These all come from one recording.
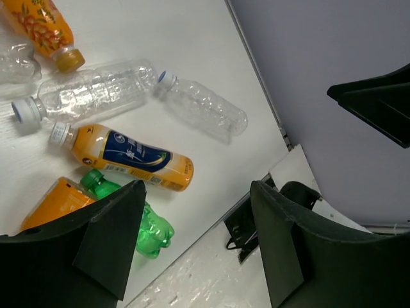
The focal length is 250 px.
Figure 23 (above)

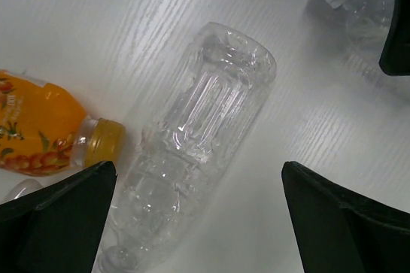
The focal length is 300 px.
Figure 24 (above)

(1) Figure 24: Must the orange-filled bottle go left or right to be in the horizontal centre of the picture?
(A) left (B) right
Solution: B
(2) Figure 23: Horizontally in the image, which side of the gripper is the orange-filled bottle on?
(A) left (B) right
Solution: A
